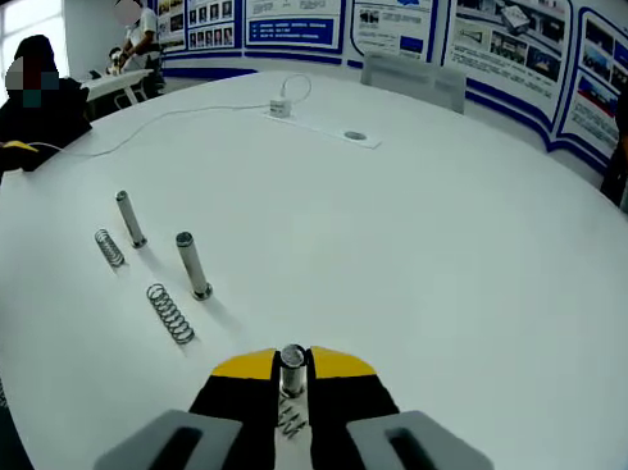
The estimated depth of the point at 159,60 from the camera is 1881 millimeters.
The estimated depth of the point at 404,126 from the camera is 551 millimeters.
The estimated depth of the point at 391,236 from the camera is 262 millimeters.
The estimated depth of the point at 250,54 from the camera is 2351 millimeters.
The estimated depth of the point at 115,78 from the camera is 1433 millimeters.
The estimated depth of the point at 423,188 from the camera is 340 millimeters.
